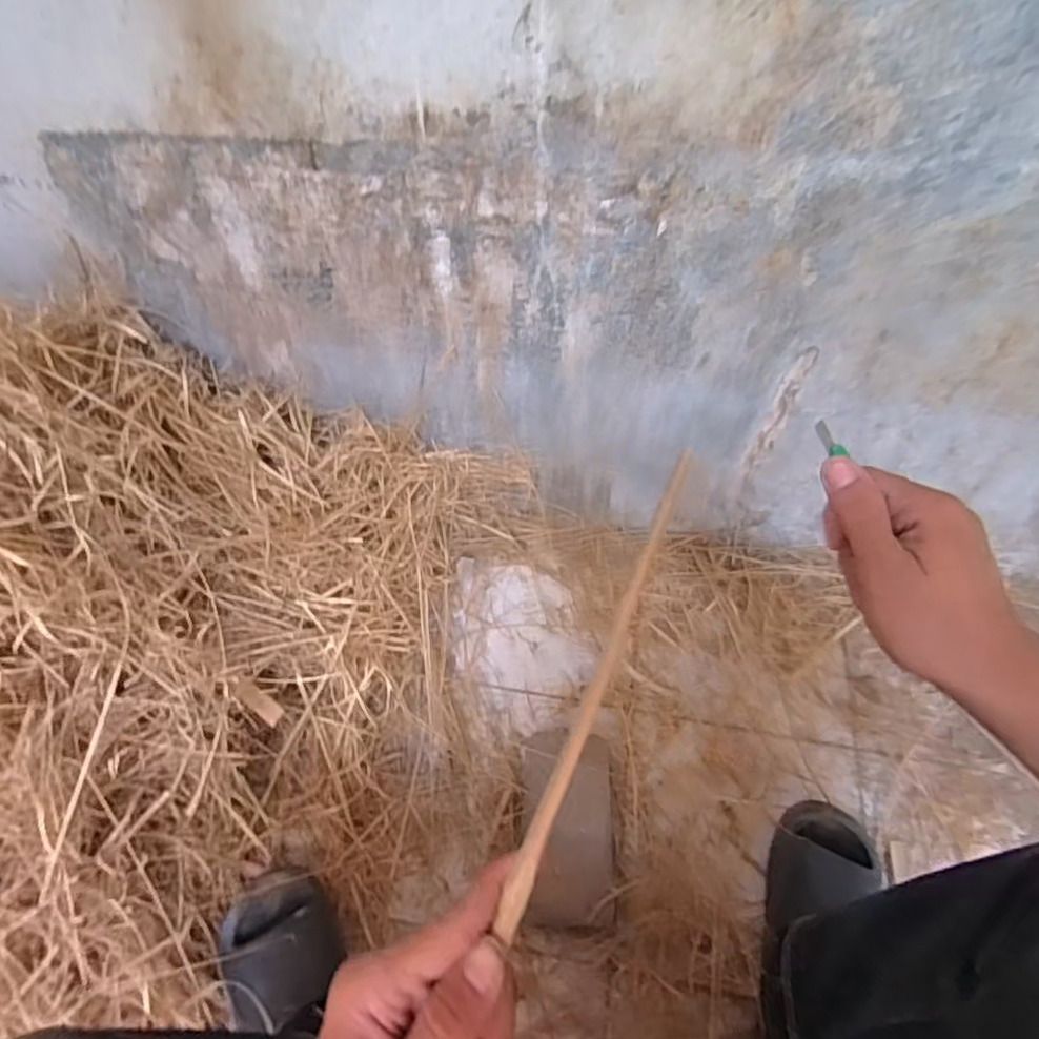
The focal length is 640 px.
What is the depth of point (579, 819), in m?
0.74
